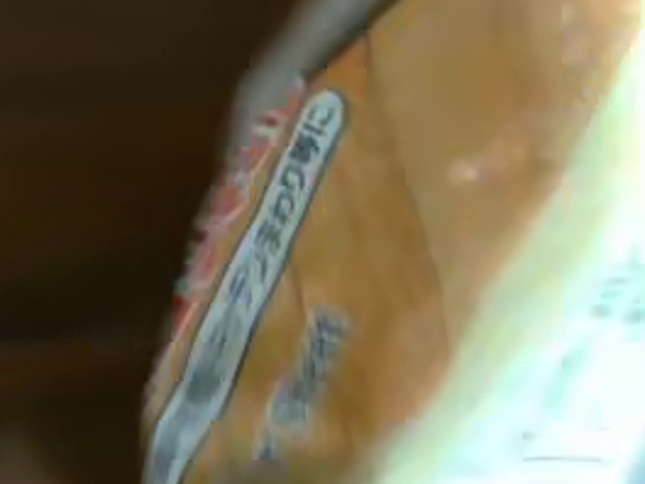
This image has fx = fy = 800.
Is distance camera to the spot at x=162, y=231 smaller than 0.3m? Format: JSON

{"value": true}

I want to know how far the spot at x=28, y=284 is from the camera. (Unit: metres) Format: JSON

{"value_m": 0.122}

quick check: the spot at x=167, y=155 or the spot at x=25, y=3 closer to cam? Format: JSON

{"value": "spot at x=25, y=3"}

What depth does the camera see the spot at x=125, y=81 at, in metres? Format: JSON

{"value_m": 0.132}

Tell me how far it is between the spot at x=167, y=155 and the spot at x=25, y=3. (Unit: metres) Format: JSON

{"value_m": 0.034}

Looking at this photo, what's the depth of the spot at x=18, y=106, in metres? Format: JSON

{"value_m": 0.119}

